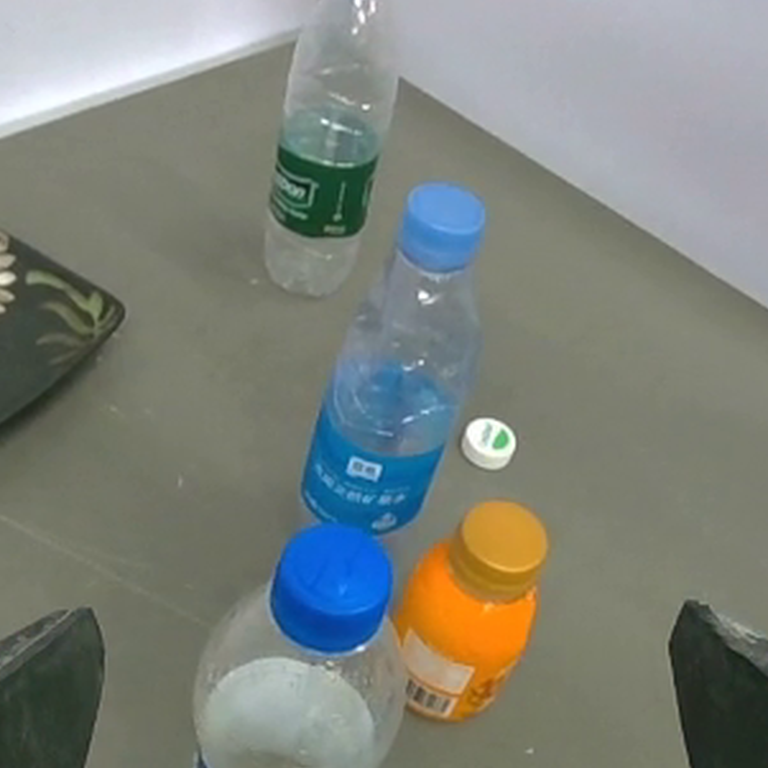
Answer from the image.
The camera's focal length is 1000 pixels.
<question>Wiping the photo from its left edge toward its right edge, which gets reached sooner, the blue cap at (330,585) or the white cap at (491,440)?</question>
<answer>the blue cap</answer>
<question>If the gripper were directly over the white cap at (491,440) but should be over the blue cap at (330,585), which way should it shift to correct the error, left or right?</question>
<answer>left</answer>
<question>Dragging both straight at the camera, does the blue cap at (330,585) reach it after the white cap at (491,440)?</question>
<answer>no</answer>
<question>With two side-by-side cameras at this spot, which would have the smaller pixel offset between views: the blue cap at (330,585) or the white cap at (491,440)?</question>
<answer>the white cap</answer>
